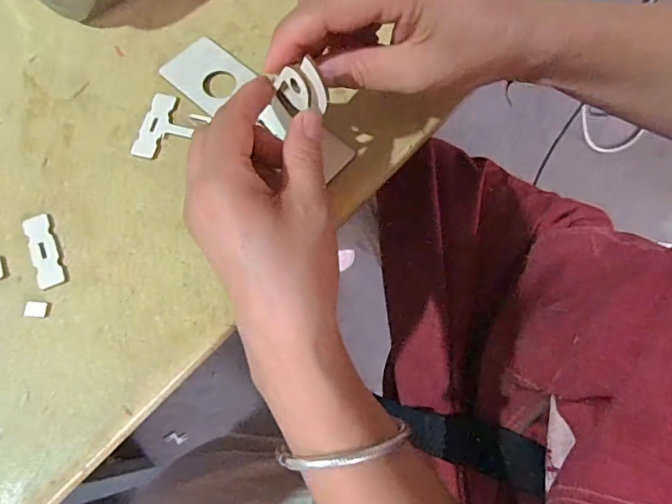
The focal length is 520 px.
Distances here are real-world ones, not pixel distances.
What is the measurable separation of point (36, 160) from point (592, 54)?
350 mm

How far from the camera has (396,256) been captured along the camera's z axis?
1.788 feet

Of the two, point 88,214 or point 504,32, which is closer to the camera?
point 504,32

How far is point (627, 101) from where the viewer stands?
321 millimetres

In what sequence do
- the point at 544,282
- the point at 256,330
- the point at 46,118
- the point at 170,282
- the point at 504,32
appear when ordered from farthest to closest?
the point at 544,282 → the point at 46,118 → the point at 170,282 → the point at 504,32 → the point at 256,330

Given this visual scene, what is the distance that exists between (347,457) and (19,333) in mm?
206

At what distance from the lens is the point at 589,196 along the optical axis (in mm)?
1144

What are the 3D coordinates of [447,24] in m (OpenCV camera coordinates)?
(0.056, -0.115, 0.261)

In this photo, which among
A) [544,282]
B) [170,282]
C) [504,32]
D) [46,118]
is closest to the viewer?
[504,32]

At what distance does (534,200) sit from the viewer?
519 millimetres

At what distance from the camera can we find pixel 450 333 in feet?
1.50

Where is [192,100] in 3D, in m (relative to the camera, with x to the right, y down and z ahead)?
(-0.099, -0.104, 0.358)

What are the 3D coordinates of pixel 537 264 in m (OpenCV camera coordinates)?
(0.180, 0.011, 0.462)

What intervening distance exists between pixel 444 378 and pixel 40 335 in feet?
1.01

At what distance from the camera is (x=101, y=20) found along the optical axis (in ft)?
1.25

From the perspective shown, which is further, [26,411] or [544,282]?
[544,282]

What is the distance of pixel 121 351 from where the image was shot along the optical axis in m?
0.30

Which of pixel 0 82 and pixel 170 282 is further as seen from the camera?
pixel 0 82

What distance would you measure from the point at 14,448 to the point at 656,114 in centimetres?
42.9

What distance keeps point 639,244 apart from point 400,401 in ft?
0.90

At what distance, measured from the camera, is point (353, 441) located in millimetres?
245

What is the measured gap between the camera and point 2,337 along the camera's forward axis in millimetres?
305
